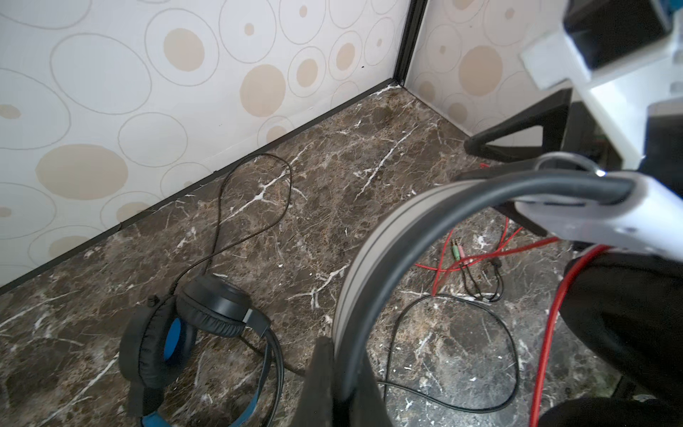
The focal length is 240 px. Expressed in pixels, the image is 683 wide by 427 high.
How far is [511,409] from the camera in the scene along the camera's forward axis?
34.3 centimetres

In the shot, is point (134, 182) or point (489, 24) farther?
point (489, 24)

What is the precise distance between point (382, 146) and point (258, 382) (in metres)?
0.495

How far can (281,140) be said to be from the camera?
0.589m

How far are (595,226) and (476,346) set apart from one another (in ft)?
1.249

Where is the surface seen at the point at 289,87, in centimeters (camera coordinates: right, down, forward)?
(-11.0, -26.3, 53.7)

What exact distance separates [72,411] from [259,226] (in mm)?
340

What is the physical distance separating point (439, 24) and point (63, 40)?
2.288ft

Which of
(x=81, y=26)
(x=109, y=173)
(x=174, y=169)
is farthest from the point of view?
(x=174, y=169)

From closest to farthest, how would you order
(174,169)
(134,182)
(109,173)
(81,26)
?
(81,26) < (109,173) < (134,182) < (174,169)

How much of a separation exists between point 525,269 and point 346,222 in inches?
13.44

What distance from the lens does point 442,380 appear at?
1.171ft

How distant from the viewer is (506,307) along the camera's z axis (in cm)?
40.9

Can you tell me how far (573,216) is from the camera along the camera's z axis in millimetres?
83

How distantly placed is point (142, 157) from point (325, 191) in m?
0.341

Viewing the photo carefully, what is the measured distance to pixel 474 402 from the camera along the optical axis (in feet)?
1.132

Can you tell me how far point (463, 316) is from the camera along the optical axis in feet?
1.314

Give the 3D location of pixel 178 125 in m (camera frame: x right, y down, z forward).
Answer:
(-0.295, -0.150, 0.440)

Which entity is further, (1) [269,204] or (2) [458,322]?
(1) [269,204]

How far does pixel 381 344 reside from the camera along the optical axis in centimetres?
37.7

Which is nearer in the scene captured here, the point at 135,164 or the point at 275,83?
the point at 135,164

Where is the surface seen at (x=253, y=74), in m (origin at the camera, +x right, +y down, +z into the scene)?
(-0.166, -0.253, 0.467)

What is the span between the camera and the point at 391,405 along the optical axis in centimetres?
34.1
